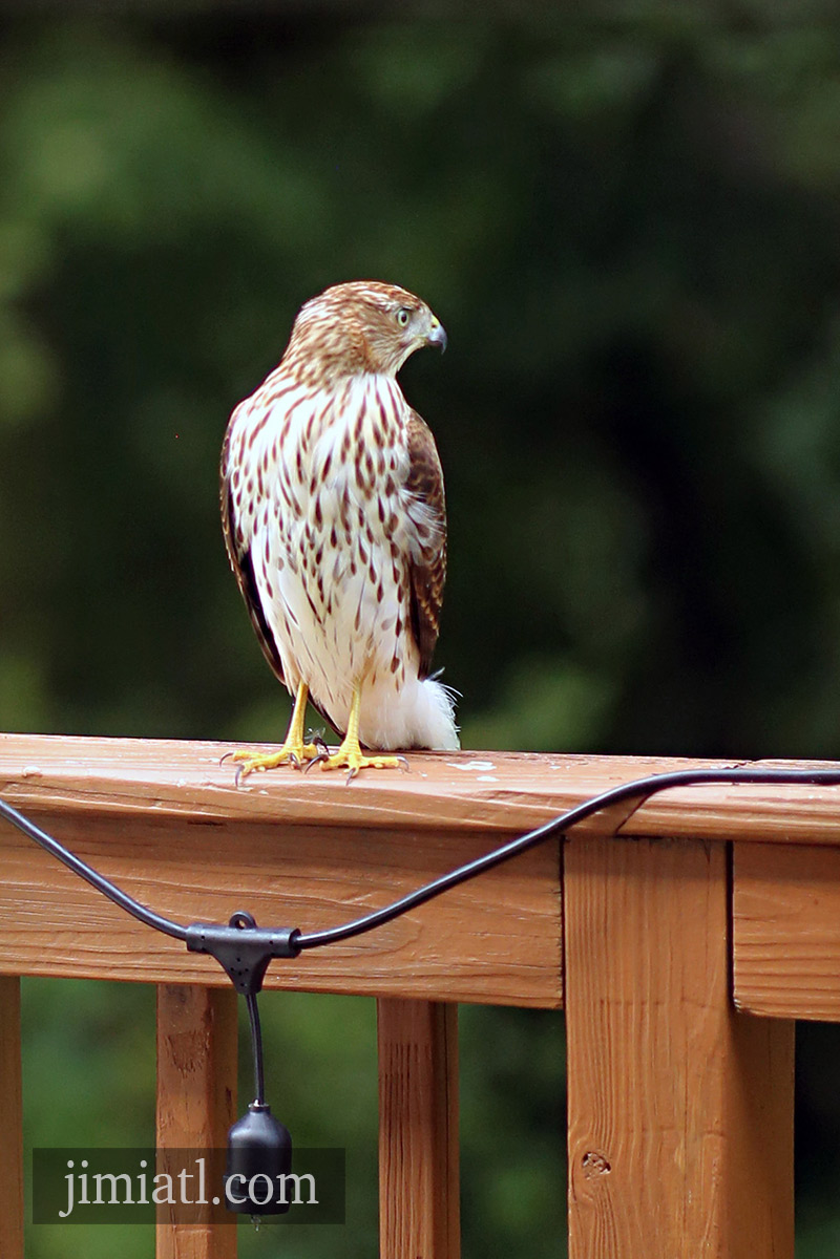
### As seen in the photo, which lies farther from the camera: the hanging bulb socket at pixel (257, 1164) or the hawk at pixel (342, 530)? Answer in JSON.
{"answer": "hawk"}

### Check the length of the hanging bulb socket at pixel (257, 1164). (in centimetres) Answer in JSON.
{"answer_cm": 5.4}

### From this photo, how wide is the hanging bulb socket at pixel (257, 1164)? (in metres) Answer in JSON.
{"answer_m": 0.031}

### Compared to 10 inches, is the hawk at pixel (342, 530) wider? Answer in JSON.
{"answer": false}

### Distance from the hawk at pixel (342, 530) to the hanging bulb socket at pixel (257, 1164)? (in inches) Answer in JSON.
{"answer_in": 17.0}

